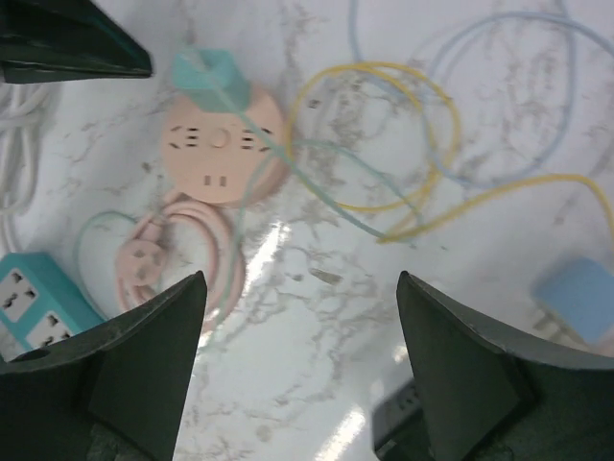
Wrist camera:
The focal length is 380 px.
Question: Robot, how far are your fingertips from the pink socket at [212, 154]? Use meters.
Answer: approx. 0.175 meters

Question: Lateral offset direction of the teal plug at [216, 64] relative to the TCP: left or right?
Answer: left

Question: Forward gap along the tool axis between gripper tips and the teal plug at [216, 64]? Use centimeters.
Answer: approx. 16.3 centimeters

